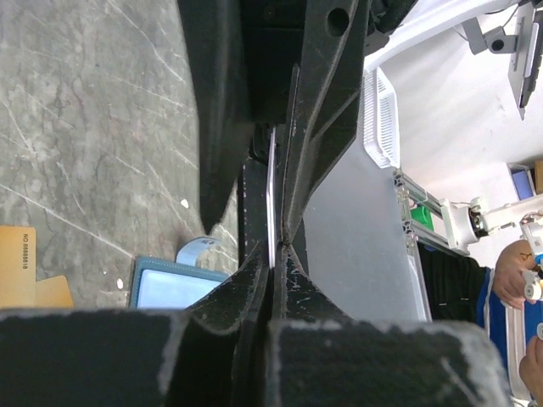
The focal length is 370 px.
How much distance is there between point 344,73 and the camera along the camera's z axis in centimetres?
15.2

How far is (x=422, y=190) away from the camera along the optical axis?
956 mm

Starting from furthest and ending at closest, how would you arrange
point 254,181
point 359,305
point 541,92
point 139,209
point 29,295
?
point 541,92 > point 359,305 > point 254,181 > point 139,209 > point 29,295

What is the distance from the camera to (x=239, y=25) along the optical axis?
14.9cm

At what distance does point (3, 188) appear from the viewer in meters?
0.269

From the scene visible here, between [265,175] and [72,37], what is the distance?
0.851ft

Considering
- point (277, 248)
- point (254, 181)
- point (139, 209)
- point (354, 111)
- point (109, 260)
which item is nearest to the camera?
point (277, 248)

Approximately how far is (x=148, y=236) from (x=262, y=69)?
0.224 m

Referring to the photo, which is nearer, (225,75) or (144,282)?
(225,75)

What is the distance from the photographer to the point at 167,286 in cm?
33.2

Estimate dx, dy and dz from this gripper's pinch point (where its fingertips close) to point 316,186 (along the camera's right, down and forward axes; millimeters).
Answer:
(17, -26, 10)

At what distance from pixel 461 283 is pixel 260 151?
34.38 inches

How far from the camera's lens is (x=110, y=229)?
1.045 ft

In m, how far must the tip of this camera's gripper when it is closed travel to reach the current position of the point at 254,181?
0.334

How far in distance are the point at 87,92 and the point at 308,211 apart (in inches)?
12.91

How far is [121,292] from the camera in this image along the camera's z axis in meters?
0.310

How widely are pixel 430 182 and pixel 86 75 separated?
232.7 centimetres

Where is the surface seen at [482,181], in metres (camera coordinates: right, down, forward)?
(1.330, -0.137, 2.225)

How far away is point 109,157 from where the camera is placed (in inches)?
13.28

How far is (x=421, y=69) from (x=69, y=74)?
1152 millimetres

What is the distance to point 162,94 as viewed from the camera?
1.329 ft

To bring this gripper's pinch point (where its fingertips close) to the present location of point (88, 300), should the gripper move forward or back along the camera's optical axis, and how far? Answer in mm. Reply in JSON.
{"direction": "forward", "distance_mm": 140}

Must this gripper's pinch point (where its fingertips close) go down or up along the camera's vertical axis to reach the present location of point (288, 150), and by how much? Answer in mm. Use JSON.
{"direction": "up", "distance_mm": 37}

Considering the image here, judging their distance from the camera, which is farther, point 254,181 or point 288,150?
point 254,181

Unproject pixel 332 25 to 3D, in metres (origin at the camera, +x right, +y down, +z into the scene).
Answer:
(0.022, -0.063, 0.129)

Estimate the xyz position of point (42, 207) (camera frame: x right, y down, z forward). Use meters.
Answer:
(-0.172, 0.003, 0.285)

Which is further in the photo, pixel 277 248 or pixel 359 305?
pixel 359 305
